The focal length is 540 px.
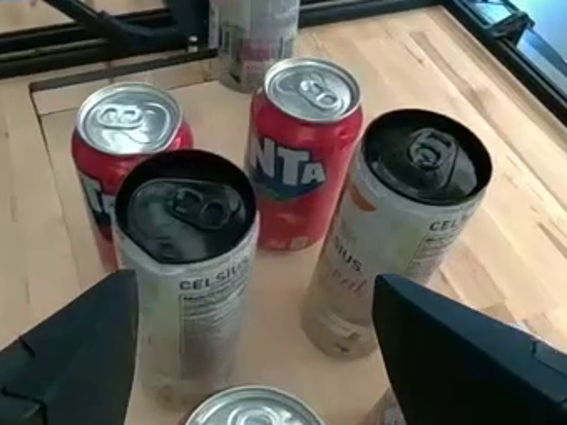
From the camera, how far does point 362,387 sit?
33.3cm

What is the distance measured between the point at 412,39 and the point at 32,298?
2.084ft

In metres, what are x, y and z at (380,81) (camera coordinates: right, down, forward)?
(0.129, -0.179, 0.753)

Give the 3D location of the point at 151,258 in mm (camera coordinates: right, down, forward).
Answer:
(-46, 16, 186)

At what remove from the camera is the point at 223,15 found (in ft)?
1.261

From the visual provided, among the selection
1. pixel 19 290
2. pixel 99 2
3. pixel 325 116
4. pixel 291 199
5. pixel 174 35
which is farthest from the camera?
pixel 99 2

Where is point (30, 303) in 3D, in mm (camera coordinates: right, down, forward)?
(-236, 85, 484)

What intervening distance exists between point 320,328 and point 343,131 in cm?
11.7

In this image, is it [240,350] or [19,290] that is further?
[19,290]

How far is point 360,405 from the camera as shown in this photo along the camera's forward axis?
1.068 ft

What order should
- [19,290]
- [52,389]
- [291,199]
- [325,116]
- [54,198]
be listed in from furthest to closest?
[54,198] > [19,290] > [291,199] > [325,116] > [52,389]

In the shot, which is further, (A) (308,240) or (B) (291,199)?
(A) (308,240)

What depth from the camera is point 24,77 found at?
665 mm

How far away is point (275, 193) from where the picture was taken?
33.0 centimetres

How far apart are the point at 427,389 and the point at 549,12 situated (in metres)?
2.986

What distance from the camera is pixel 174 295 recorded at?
0.198 meters

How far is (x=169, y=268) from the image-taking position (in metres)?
0.187

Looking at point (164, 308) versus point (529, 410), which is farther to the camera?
point (164, 308)

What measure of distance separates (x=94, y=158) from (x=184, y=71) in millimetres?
479

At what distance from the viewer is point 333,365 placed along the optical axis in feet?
1.110

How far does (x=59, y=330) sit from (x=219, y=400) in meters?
0.133

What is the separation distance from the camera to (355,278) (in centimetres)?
27.4

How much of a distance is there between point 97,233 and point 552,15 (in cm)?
282.9
